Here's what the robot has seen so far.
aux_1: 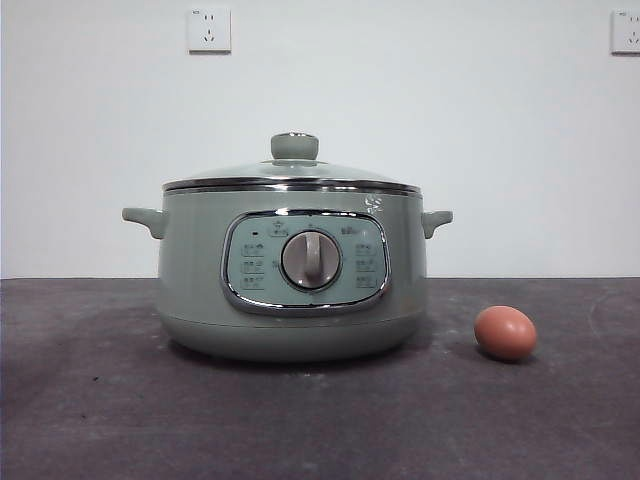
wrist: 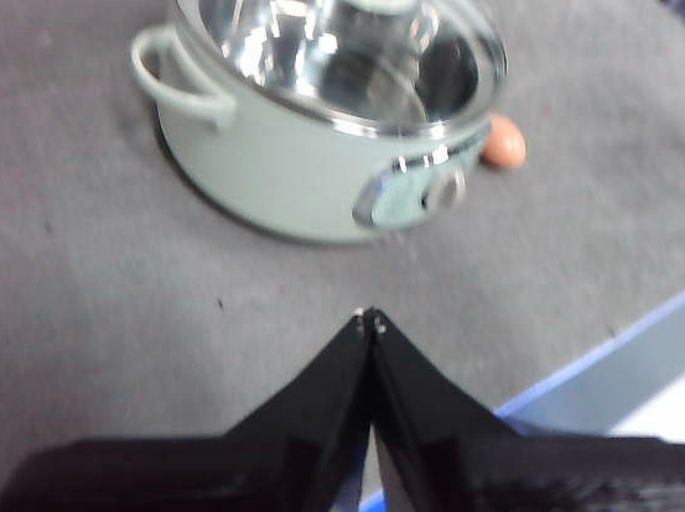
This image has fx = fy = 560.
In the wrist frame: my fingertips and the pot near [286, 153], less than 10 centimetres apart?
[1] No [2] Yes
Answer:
[1] No
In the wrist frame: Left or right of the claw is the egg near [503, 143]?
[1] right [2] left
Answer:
[1] right
